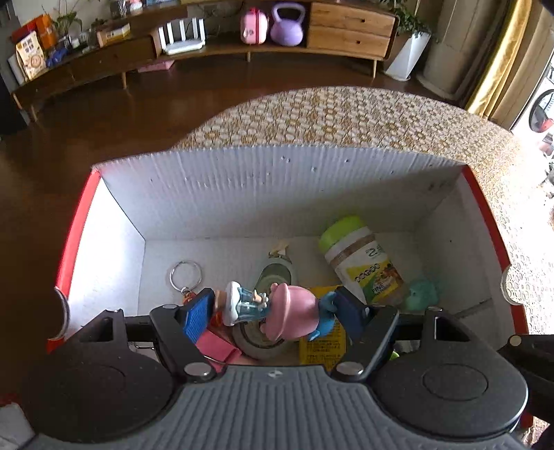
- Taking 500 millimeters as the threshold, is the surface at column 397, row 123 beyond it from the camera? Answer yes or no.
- no
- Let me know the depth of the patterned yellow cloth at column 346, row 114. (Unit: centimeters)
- 34.2 centimeters
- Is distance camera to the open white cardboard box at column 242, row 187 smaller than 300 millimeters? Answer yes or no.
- yes
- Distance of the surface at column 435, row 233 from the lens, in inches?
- 8.0 inches
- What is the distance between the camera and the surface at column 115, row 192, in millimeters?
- 161 millimeters
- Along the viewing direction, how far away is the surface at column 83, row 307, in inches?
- 4.6 inches
